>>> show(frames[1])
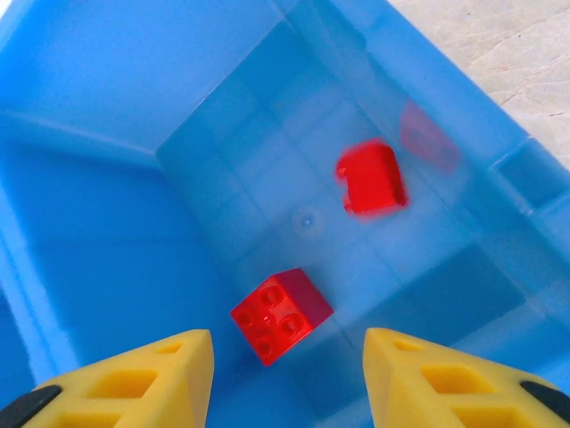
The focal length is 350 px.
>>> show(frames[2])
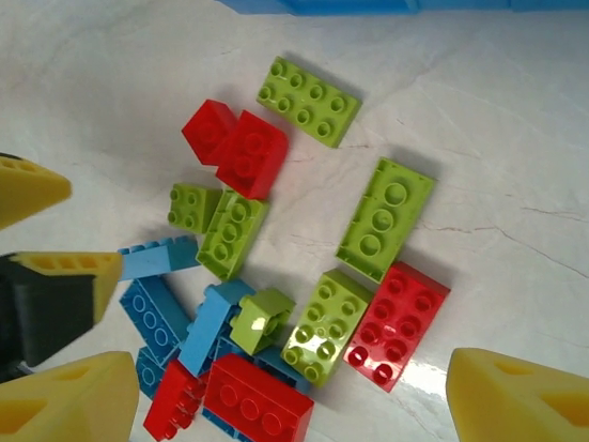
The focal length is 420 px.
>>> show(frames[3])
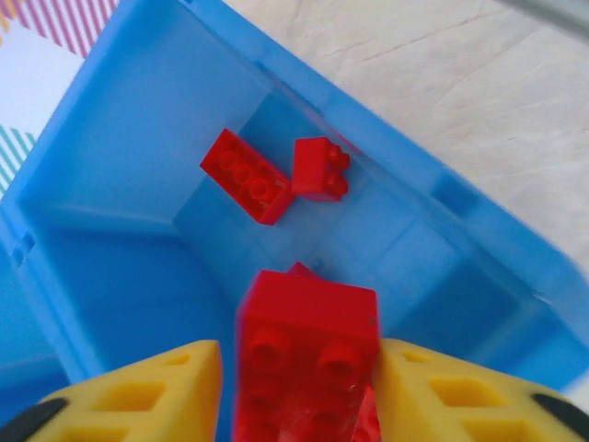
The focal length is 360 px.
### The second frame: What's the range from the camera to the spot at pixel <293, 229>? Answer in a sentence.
The spot at pixel <293, 229> sits 275mm from the camera.

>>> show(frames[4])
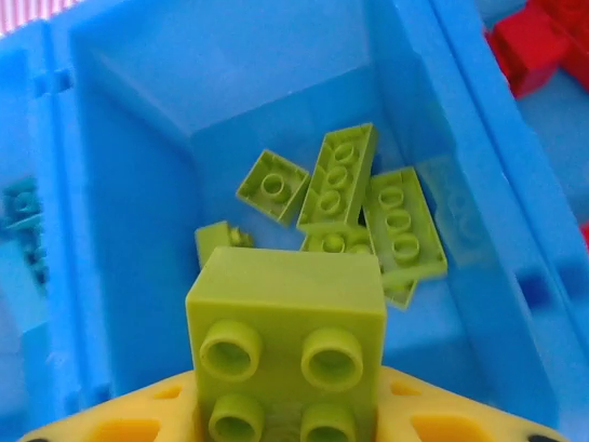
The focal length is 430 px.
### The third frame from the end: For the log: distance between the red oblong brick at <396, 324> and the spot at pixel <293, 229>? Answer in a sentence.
In the real scene, the red oblong brick at <396, 324> and the spot at pixel <293, 229> are separated by 89mm, point to point.

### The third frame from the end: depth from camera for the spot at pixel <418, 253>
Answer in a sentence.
The z-distance from the camera to the spot at pixel <418, 253> is 237mm.

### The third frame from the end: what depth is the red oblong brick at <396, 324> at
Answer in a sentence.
The range from the camera to the red oblong brick at <396, 324> is 225mm.

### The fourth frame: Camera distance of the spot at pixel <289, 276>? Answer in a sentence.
The spot at pixel <289, 276> is at a depth of 73mm.

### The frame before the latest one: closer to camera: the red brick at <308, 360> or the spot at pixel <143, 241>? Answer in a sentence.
Between the spot at pixel <143, 241> and the red brick at <308, 360>, the nearer to the camera turns out to be the red brick at <308, 360>.

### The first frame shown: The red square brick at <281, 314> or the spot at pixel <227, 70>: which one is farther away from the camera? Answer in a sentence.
Of the red square brick at <281, 314> and the spot at pixel <227, 70>, the one sitting further away is the spot at pixel <227, 70>.

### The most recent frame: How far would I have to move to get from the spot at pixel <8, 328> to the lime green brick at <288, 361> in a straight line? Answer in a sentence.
Going straight from the spot at pixel <8, 328> to the lime green brick at <288, 361> covers 287mm.

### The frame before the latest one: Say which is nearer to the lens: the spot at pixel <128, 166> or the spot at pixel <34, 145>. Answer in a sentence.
Weighing the spot at pixel <128, 166> against the spot at pixel <34, 145> for camera distance, the nearer is the spot at pixel <34, 145>.

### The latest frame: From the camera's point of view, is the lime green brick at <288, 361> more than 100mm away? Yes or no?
No.

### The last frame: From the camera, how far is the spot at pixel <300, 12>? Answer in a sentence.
Looking through the camera, the spot at pixel <300, 12> is about 214mm away.

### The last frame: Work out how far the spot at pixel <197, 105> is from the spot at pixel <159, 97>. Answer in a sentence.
The 3D distance between the spot at pixel <197, 105> and the spot at pixel <159, 97> comes to 25mm.

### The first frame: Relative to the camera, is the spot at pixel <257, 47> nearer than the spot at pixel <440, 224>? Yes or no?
No.

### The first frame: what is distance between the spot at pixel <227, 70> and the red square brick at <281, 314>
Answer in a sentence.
In the real scene, the spot at pixel <227, 70> and the red square brick at <281, 314> are separated by 154mm, point to point.

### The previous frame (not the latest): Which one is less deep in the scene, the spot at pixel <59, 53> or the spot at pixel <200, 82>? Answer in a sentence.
Of the spot at pixel <59, 53> and the spot at pixel <200, 82>, the shallower in depth is the spot at pixel <200, 82>.

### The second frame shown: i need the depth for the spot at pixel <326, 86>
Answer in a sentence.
Along the camera's viewing axis, the spot at pixel <326, 86> is 247mm out.

